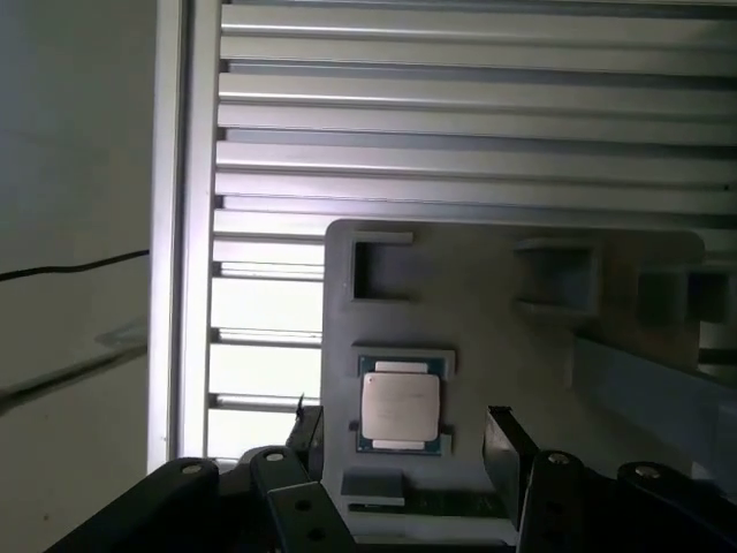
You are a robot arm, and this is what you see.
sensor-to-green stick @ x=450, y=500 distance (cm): 26
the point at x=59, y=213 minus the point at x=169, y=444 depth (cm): 83
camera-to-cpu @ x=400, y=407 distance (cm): 25
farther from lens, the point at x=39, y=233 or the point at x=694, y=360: point at x=39, y=233
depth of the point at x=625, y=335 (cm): 26
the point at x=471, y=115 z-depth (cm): 26
